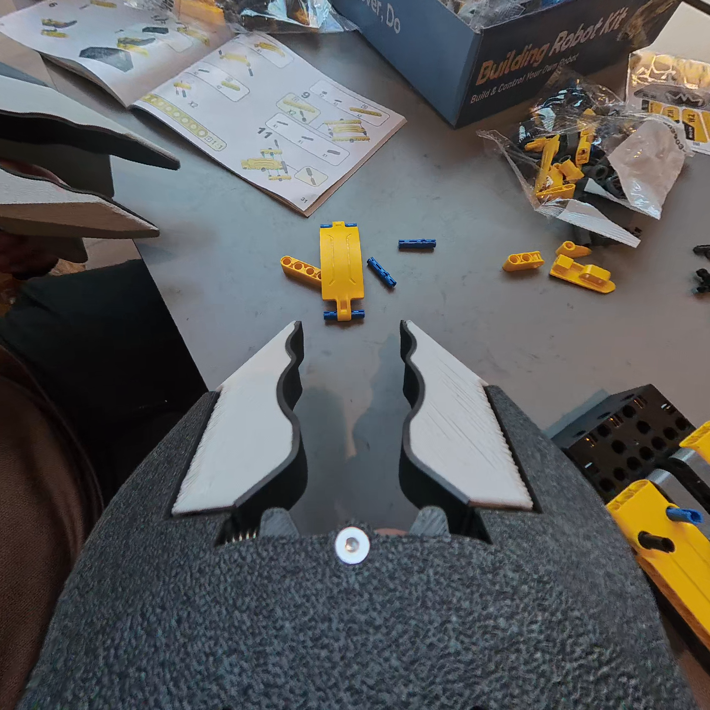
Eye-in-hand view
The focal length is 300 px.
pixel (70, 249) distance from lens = 17.3 centimetres.
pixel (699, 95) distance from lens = 25.5 centimetres.
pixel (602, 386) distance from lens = 16.5 centimetres.
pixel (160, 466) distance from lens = 6.9 centimetres.
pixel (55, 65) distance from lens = 25.7 centimetres.
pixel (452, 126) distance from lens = 23.9 centimetres.
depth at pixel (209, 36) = 26.0 centimetres.
